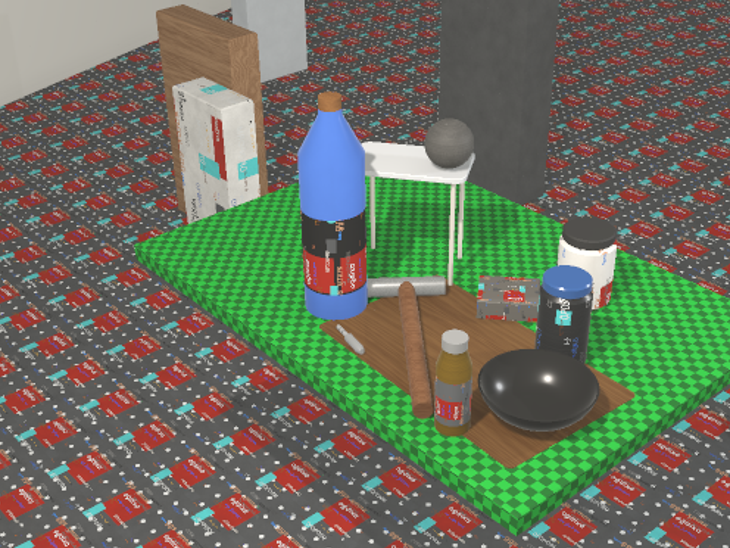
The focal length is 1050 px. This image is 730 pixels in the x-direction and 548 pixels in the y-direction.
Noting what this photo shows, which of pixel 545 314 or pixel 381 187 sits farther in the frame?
pixel 381 187

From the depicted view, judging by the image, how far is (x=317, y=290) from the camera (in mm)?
1437

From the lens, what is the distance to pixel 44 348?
2756mm

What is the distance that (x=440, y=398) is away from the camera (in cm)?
121.8

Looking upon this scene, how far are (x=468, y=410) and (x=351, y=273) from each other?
0.286m

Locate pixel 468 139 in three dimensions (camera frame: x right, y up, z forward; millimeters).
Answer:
(141, 183, 1426)

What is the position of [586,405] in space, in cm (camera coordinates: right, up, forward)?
(26.2, -15.6, 125.0)

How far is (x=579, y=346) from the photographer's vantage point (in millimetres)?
1321

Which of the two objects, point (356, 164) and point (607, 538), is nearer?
point (356, 164)

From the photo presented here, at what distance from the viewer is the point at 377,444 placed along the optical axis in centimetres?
241.1

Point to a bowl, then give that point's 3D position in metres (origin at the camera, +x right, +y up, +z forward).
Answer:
(537,389), at (0.214, -0.143, 1.306)

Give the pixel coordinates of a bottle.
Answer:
(454, 385)

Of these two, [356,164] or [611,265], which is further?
[611,265]

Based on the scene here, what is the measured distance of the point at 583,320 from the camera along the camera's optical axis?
1302mm

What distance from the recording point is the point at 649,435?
1265 mm

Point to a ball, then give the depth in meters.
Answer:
(449, 143), 1.416 meters

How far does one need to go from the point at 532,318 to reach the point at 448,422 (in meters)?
0.272

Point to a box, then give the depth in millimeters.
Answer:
(508,298), 1443 millimeters

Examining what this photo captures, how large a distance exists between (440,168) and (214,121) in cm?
127.6

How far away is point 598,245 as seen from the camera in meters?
1.409

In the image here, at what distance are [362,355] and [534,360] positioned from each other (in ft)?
0.736
